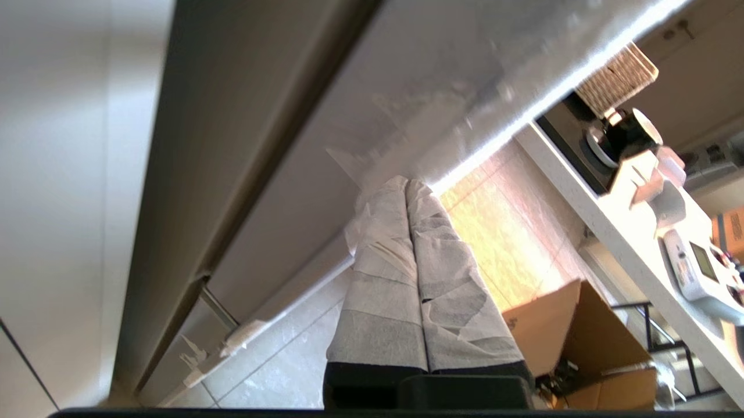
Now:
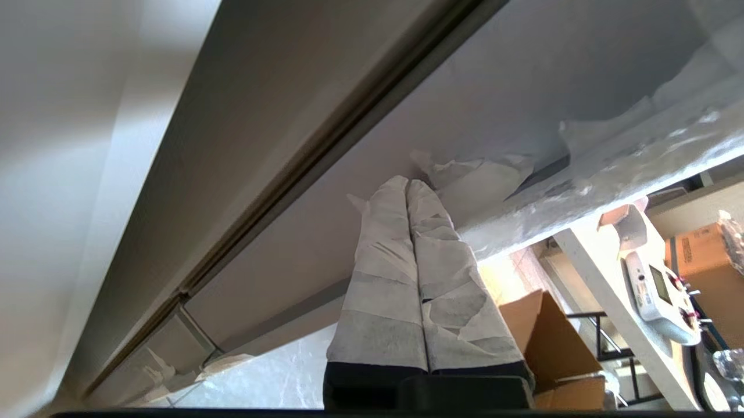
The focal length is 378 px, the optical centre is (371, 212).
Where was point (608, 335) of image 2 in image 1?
[660, 326]
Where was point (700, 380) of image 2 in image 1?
out of view
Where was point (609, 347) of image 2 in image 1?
[661, 339]
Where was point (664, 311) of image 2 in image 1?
[709, 289]
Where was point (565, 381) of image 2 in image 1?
[612, 374]
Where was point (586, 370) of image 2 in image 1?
[635, 362]
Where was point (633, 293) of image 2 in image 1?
[673, 272]
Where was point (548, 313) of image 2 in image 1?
[589, 304]
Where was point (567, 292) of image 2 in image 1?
[610, 282]
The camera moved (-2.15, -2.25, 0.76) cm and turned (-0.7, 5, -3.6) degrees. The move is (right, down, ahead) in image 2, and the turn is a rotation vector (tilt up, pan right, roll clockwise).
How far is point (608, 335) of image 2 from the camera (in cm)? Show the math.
Match in image 1: (660, 326)
Lens distortion: small
Corrected for the turn = (660, 326) rotated by (0.7, -5, 3.6) degrees = (603, 330)
Shift in x = 603 - 608 = -5 px, too small to triangulate
Depth by eye ≈ 188.5 cm
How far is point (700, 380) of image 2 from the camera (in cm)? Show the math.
Match in image 1: out of view, so can't triangulate
Depth by eye ≈ 70.5 cm
